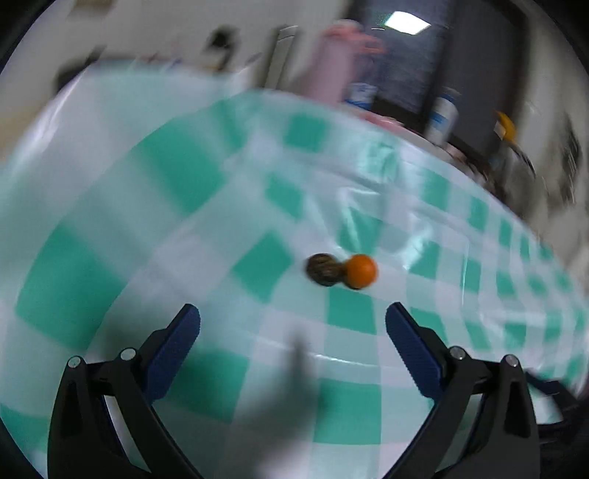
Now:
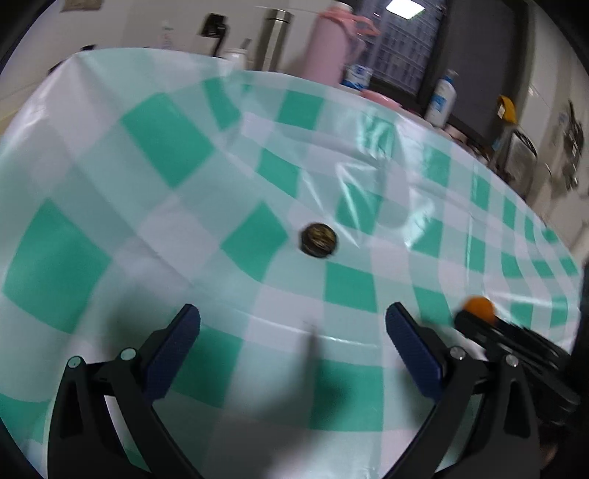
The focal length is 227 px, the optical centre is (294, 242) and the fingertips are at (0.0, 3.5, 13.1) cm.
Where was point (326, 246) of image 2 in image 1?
[329, 272]
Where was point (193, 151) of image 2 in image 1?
[206, 176]
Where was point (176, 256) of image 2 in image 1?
[189, 281]
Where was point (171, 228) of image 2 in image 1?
[186, 254]
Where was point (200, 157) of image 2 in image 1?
[213, 182]
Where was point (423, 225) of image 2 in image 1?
[421, 249]
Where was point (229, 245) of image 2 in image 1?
[239, 270]
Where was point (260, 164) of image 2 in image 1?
[268, 187]
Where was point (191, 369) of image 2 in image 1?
[198, 385]
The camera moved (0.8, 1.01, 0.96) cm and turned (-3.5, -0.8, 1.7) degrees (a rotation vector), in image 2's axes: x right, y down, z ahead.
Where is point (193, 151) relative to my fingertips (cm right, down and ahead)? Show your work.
Match in image 1: (206, 176)
Lens distortion: too large to triangulate
Depth by eye ≈ 12.8 cm
Right of the camera ≈ -6.5 cm
Down from the camera ≈ -5.8 cm
Offset = (right, down, depth) - fingertips = (-6.5, -5.8, 12.8) - (0.0, 3.5, 13.1) = (-6.5, -9.3, -0.3) cm
If I closed now, would that point be between the fingertips? no
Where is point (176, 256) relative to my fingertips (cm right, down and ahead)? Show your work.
Match in image 1: (189, 281)
Lens distortion: too large to triangulate
Depth by eye ≈ 13.7 cm
Right of the camera ≈ -7.9 cm
Down from the camera ≈ 1.0 cm
Offset = (right, down, depth) - fingertips = (-7.9, 1.0, 13.7) - (0.0, 3.5, 13.1) = (-7.9, -2.5, 0.6) cm
If I closed now, would that point be between the fingertips? no
